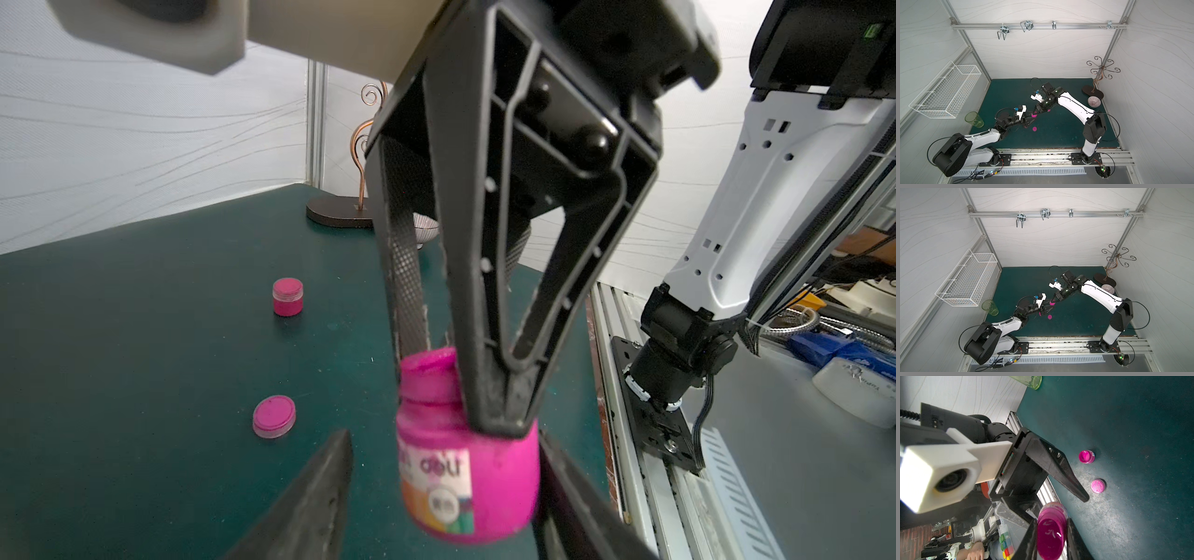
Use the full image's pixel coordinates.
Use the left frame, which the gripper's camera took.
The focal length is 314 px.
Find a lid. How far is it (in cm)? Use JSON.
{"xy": [275, 424], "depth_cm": 26.5}
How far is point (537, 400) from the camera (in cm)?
7.3
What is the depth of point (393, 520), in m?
0.236
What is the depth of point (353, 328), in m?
0.398
